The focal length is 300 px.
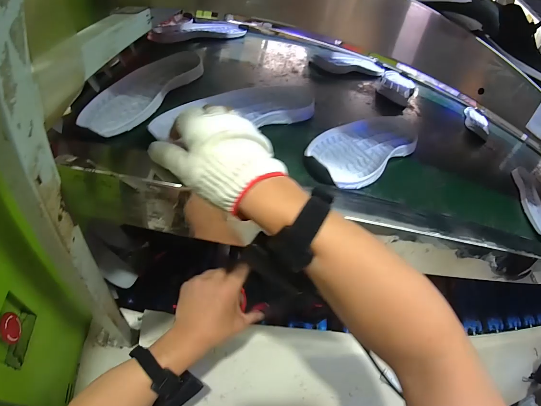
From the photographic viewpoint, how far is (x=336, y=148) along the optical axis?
41.3 cm

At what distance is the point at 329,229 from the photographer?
230 millimetres

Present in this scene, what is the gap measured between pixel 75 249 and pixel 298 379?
44.2 cm

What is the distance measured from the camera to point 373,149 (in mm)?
436

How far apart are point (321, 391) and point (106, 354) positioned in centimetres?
40.1

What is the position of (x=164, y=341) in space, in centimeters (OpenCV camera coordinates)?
(-13.5, 17.6, 32.9)

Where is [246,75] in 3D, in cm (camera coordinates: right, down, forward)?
(-4.6, -24.8, 53.3)

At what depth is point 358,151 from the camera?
421mm

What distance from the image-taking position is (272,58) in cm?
62.9

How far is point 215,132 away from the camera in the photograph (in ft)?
0.834

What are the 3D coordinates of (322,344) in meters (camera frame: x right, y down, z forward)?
(0.101, 0.273, 0.520)

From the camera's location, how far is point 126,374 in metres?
0.270

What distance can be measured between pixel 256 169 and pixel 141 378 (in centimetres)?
26.8

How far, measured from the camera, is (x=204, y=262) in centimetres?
56.7

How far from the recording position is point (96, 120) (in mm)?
339

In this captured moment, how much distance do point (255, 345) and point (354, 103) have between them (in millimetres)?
507

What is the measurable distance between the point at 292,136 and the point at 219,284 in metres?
0.230
